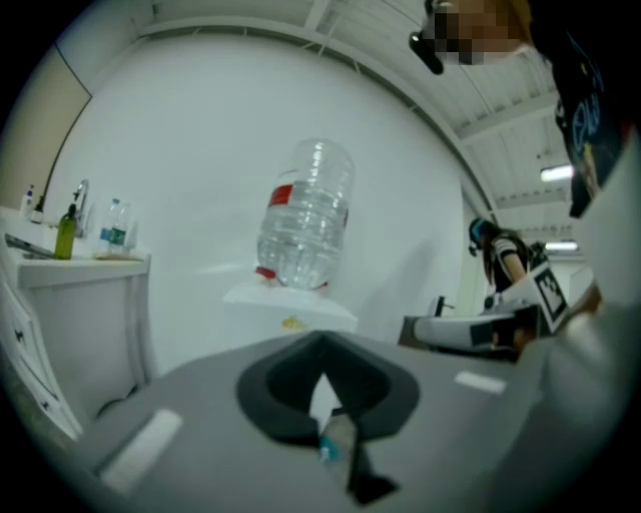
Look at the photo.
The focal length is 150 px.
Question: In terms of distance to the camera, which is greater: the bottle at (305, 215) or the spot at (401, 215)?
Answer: the spot at (401, 215)

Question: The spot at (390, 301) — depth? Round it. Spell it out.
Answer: thirty-two inches

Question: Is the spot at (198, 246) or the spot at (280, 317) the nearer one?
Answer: the spot at (280, 317)

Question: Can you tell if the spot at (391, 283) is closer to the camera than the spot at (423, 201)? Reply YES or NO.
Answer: YES

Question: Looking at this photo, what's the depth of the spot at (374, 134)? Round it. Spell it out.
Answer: thirty-three inches

